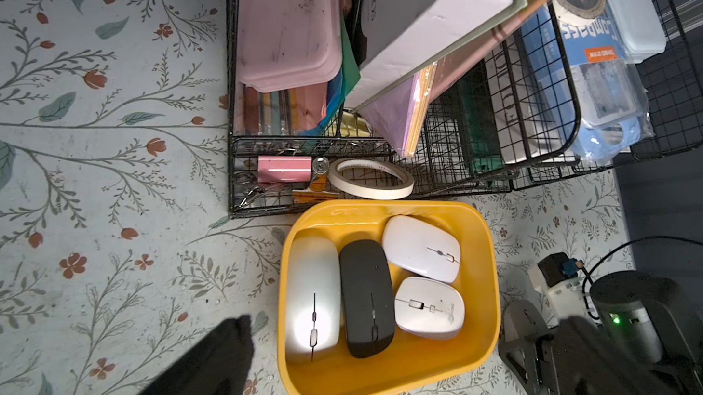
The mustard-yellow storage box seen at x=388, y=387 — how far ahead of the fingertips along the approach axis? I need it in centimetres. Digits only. 11.2
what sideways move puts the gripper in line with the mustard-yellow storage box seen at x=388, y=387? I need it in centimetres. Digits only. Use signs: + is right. -0.9
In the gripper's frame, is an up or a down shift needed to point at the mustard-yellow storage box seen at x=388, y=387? down
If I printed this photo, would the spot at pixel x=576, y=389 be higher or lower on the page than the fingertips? lower
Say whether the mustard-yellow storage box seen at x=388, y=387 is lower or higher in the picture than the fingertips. lower
